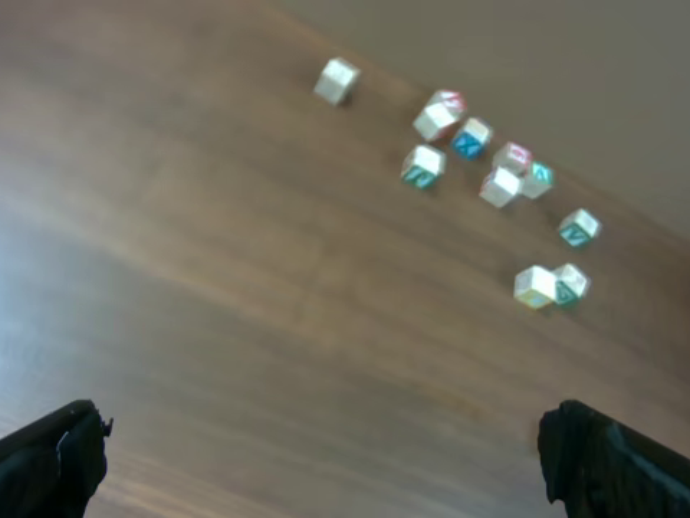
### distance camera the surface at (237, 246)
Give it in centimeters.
Around 39.8 cm.

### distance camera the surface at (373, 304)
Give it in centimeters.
Around 42.7 cm.

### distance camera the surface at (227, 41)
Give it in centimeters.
Around 50.5 cm.

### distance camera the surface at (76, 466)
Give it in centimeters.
Around 8.5 cm.

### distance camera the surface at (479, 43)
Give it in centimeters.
Around 54.9 cm.

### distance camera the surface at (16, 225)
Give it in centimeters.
Around 33.3 cm.

